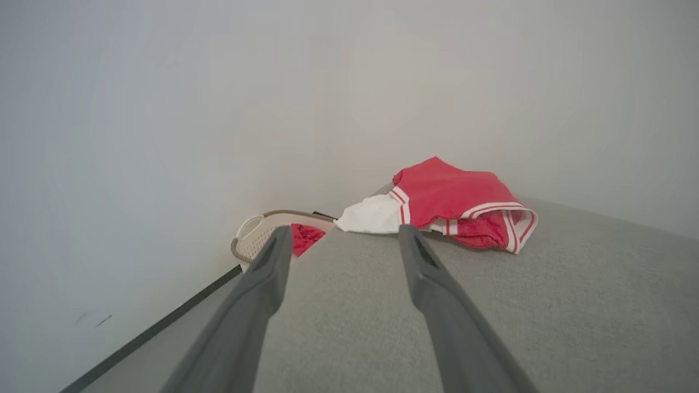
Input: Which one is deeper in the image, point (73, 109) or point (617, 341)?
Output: Point (73, 109)
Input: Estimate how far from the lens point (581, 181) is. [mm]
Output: 560 millimetres
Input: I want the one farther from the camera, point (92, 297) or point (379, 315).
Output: Point (92, 297)
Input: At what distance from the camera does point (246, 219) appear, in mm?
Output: 839 millimetres
